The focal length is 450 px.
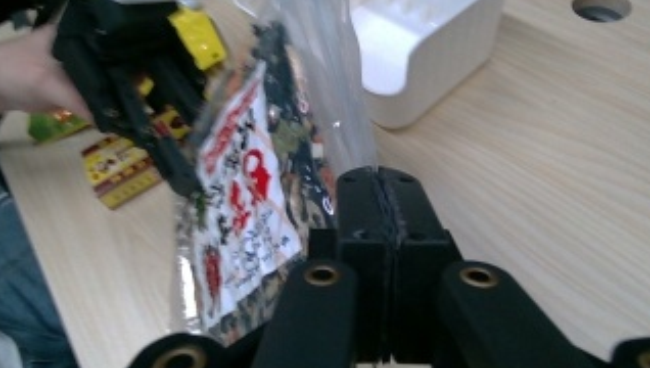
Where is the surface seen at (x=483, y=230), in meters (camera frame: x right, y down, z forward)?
(0.107, 0.031, 0.299)

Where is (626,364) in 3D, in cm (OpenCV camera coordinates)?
(3.8, 2.3, 5.6)

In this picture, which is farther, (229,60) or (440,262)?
(229,60)

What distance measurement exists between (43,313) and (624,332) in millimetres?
497

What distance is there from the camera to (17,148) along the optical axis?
439mm

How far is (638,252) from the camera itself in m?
0.273

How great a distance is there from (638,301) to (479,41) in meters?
0.207

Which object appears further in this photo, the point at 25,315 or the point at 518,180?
the point at 25,315

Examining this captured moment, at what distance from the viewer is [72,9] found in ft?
0.868

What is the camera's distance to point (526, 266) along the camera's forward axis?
28.0cm

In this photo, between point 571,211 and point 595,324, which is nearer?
point 595,324

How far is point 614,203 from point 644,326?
81 mm

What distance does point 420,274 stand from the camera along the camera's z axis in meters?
0.078

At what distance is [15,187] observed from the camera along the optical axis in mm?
408

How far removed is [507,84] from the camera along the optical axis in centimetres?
36.7

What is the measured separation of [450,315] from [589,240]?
262mm

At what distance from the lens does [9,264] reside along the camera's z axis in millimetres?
462

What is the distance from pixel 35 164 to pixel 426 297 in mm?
451

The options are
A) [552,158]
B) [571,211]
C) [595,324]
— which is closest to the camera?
[595,324]

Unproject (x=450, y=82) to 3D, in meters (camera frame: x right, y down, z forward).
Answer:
(0.102, -0.082, 0.356)

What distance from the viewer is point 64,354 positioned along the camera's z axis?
1.452 ft

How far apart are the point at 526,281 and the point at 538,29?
0.246 metres

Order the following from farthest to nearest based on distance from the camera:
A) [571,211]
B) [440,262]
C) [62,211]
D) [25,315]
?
[25,315] → [62,211] → [571,211] → [440,262]
